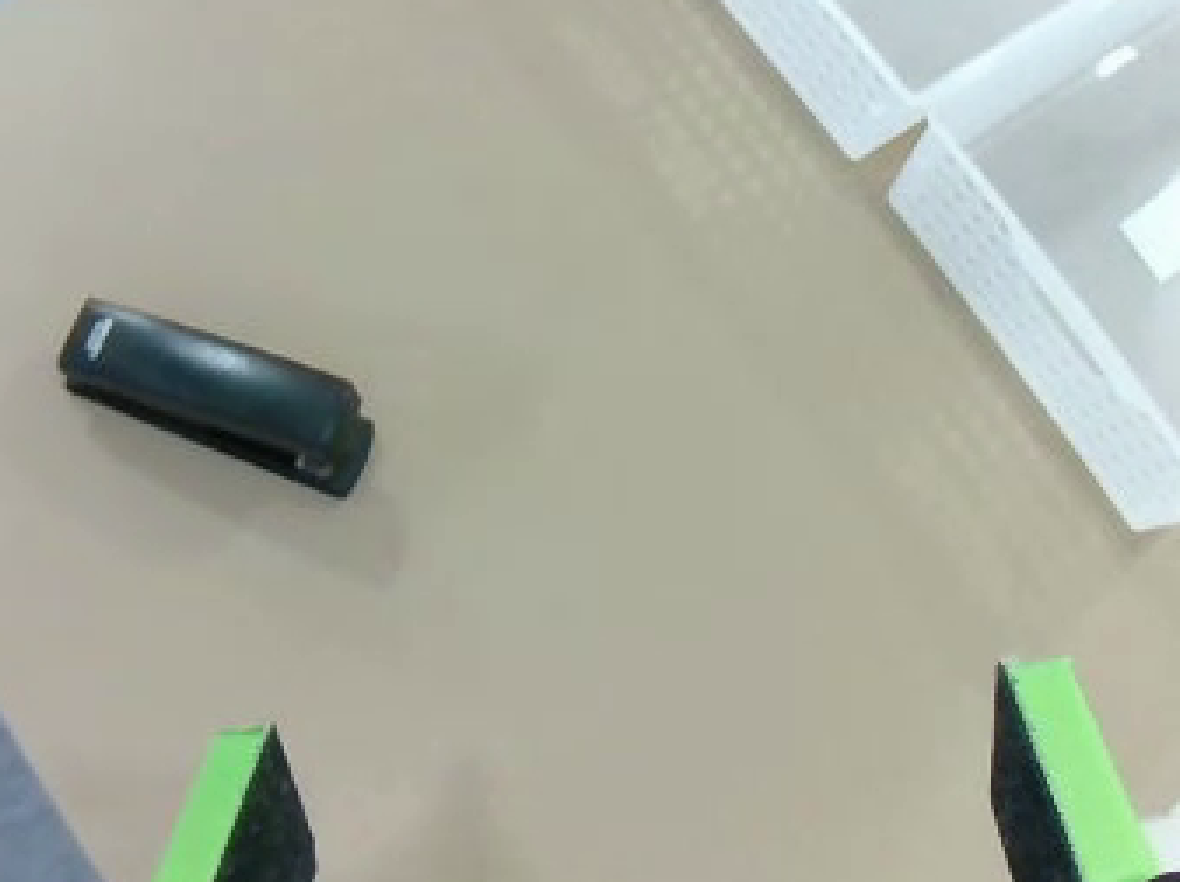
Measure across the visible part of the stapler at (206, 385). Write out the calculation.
Real size ≈ 11.9 cm
Opposite edges: (71, 332), (368, 449)
Size in pixels = √((368 - 71)² + (449 - 332)²) = 319 px
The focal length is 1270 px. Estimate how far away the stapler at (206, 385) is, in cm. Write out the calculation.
Distance from the camera = focal length · real size / size in pixels = 1270 · 11.9 / 319 = 47.4 cm
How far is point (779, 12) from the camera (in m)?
0.542
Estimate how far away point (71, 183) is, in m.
0.505
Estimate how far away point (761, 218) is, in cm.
55.1
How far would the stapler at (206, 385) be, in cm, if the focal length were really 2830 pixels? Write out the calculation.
Distance from the camera = focal length · real size / size in pixels = 2830 · 11.9 / 319 = 105.6 cm
